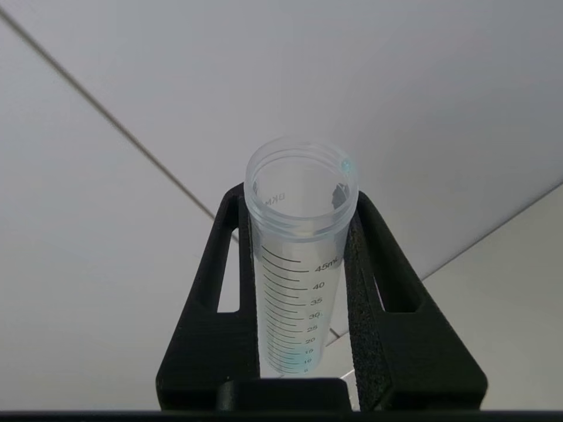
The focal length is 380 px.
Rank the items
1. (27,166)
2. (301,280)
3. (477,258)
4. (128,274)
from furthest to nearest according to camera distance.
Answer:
(477,258)
(128,274)
(27,166)
(301,280)

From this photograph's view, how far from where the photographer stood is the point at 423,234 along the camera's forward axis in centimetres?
45.8

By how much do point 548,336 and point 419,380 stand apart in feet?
1.384

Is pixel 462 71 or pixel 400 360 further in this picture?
pixel 462 71

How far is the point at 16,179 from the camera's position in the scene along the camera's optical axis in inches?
11.72

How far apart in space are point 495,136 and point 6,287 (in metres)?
0.515

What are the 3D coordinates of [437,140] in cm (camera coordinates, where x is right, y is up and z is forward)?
(16.0, 7.2, 39.5)

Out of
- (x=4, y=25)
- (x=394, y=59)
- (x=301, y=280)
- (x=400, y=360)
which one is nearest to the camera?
(x=400, y=360)

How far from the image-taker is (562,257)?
0.439m

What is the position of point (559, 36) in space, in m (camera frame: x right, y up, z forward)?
(0.268, 0.168, 0.374)

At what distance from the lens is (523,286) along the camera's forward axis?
0.442 metres

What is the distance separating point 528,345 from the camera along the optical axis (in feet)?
1.309

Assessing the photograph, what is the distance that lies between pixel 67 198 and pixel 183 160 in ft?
0.346

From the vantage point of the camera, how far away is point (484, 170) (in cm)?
43.3

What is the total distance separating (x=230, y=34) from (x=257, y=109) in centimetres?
6.4

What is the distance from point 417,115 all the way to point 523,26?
12.3 centimetres

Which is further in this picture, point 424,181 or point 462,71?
point 424,181

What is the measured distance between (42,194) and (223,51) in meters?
0.194

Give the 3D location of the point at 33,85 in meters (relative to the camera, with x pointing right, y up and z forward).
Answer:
(-0.184, 0.093, 0.268)

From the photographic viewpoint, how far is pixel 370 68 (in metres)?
0.339

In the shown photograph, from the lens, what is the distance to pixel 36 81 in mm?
268

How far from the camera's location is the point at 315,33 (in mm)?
311

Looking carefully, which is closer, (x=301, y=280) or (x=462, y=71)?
(x=301, y=280)
